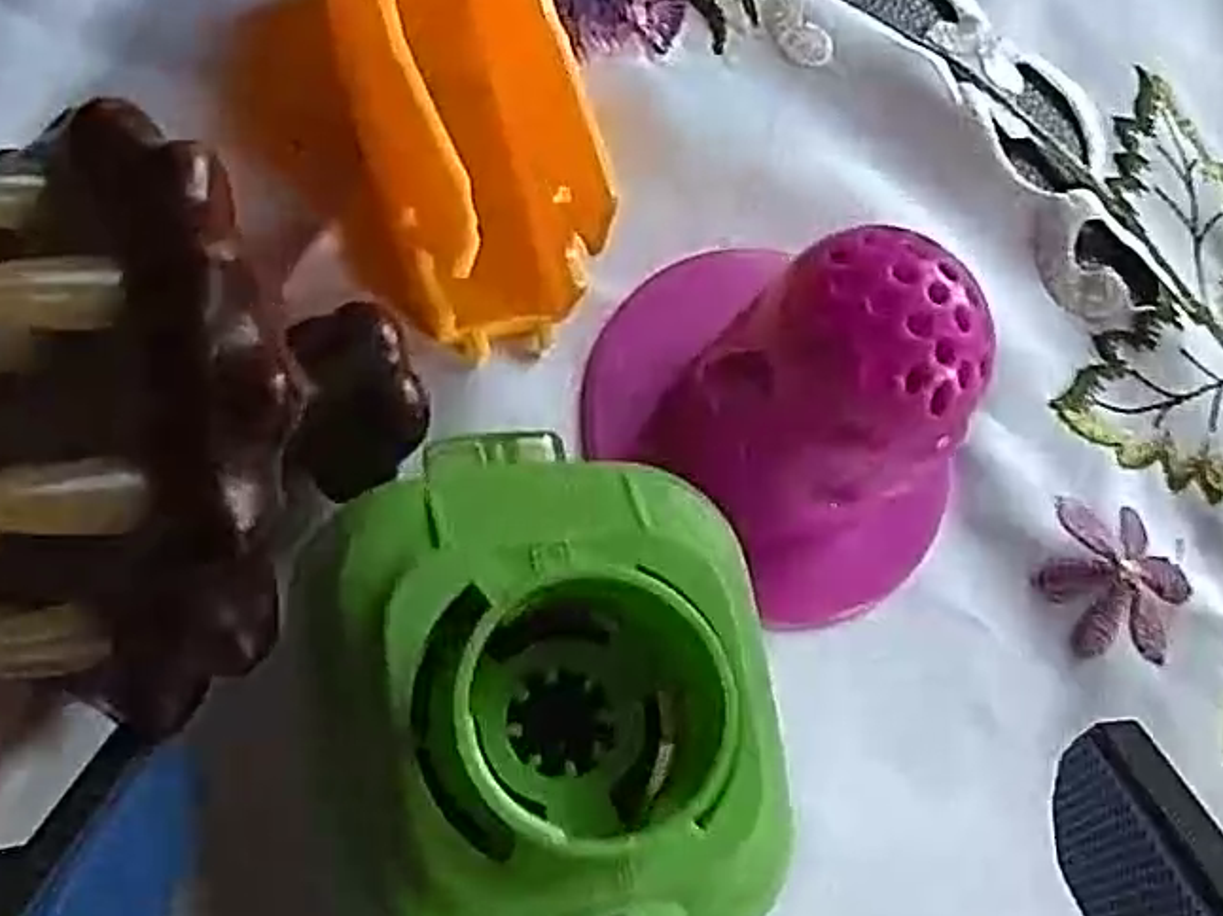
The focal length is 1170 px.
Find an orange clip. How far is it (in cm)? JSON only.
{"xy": [485, 161], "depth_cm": 14.7}
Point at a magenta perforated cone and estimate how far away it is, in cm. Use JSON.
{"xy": [811, 390], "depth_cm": 13.4}
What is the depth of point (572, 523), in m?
0.113
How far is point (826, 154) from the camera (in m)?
0.187
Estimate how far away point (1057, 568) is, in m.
0.171
